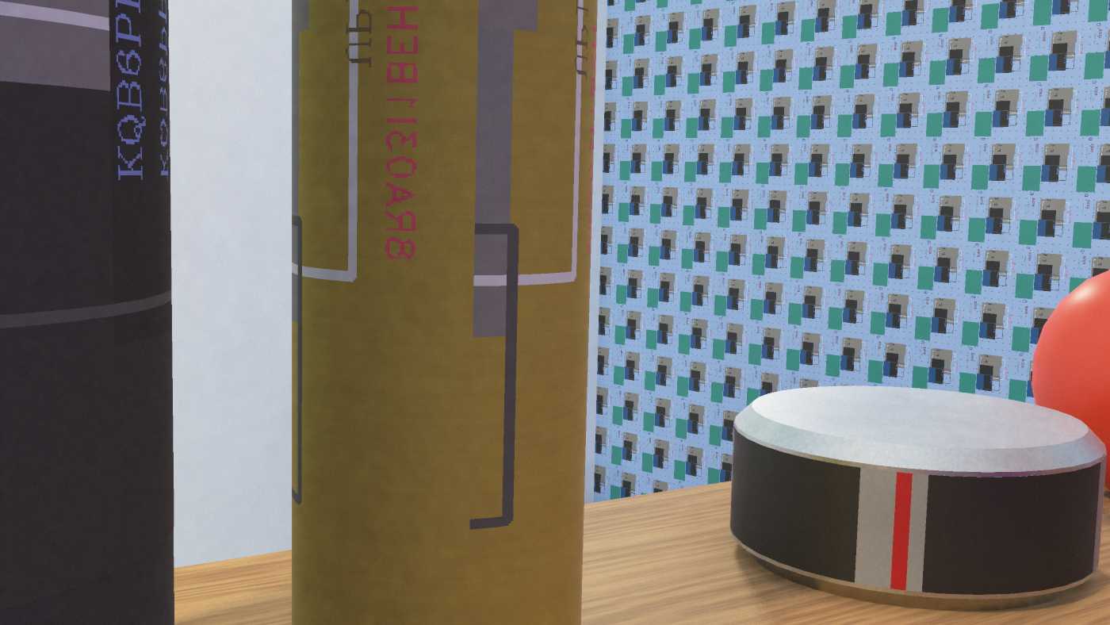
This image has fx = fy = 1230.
**Question:** distance from point 188,9 to the can at 918,496 in inches? No need to be exact. Use a full sentence.
**Answer:** distance from point 188,9 to the can at 918,496 is roughly 139 inches

**Question:** distance from point 473,48 to point 712,256 in inches? No need to be exact. Use a full sentence.
**Answer:** distance from point 473,48 to point 712,256 is roughly 169 inches

**Question:** distance from point 430,572 to point 836,544 in inches? No need to be exact. Use a full sentence.
**Answer:** distance from point 430,572 to point 836,544 is roughly 4 inches

**Question:** distance from point 1025,382 to point 565,417 in inches? No need to be exact. Use a full sentence.
**Answer:** distance from point 1025,382 to point 565,417 is roughly 146 inches

**Question:** Give me the range from the camera to the can at 918,496. In inches, please. No need to be exact. Use a full sentence.
**Answer:** The camera sees the can at 918,496 at a depth of 10 inches.

**Question:** From this vantage point, how far off is point 712,256 in inches? No need to be exact. Use a full sentence.
**Answer:** The camera sees point 712,256 at a depth of 175 inches.

**Question:** Let me know the depth of point 430,572. In inches, please. No need to be exact. Use a full sentence.
**Answer:** Point 430,572 lies at roughly 8 inches from the camera.

**Question:** What is the distance between the camera and point 473,48 in inches? No need to be exact. Use a full sentence.
**Answer:** In this image, the depth of point 473,48 is roughly 8 inches.

